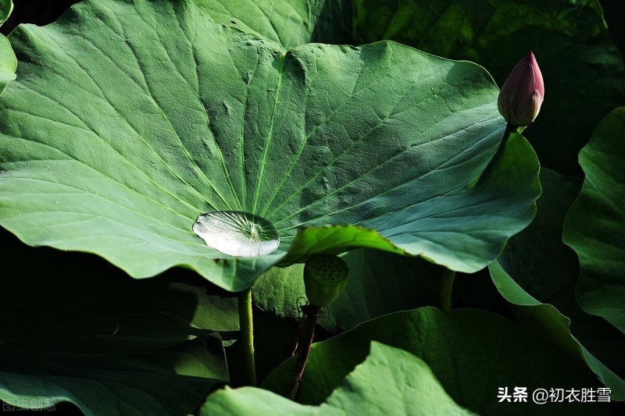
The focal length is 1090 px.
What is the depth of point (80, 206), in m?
1.150
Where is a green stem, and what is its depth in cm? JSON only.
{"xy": [247, 338], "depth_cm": 127.9}
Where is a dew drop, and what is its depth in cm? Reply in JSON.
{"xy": [237, 233], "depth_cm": 125.4}
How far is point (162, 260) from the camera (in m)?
1.093
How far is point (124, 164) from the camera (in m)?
1.253
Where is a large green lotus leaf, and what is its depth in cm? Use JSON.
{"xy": [450, 358], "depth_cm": 128.0}
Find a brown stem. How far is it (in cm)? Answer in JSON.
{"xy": [303, 348], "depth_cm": 120.0}
